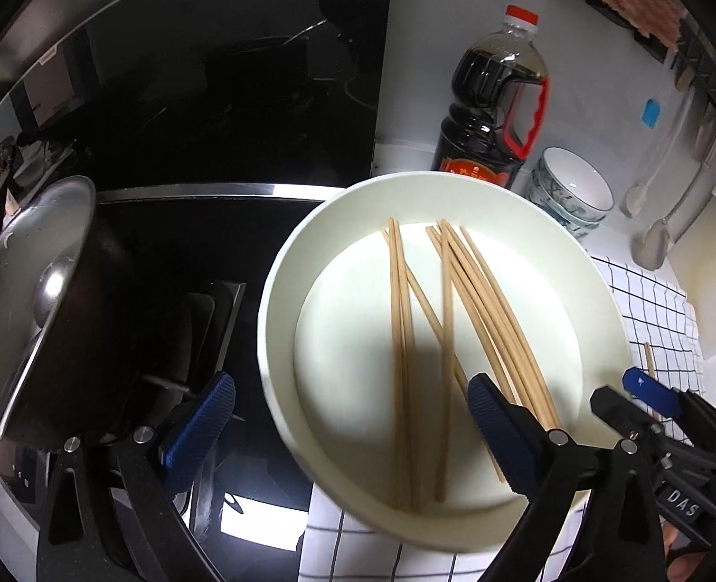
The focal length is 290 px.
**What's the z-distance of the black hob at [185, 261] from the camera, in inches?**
From the lens, the black hob at [185, 261] is about 10.6 inches away.

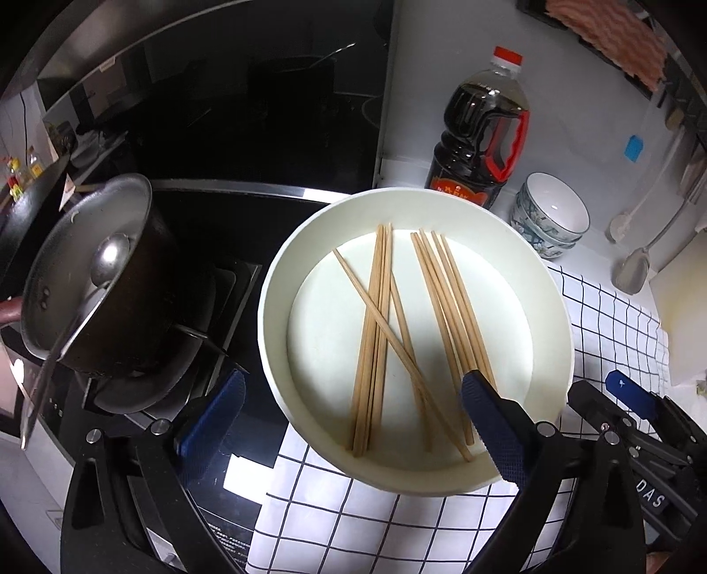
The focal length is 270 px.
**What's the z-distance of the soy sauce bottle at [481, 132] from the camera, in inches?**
From the lens, the soy sauce bottle at [481, 132] is about 8.8 inches away.

